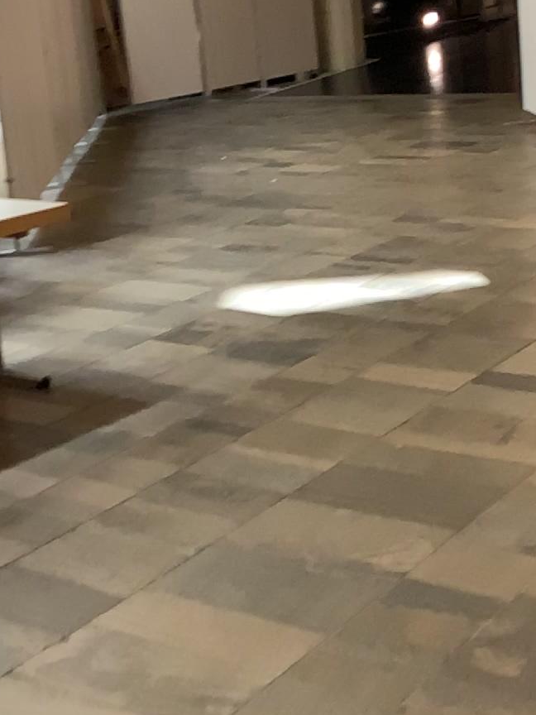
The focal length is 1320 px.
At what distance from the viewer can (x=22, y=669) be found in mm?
3204

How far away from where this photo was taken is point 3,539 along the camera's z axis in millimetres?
3925

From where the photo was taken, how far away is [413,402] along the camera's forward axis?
15.4ft

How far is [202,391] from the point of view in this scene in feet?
16.5

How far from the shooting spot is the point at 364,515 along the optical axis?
383 centimetres

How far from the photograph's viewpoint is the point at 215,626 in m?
3.30
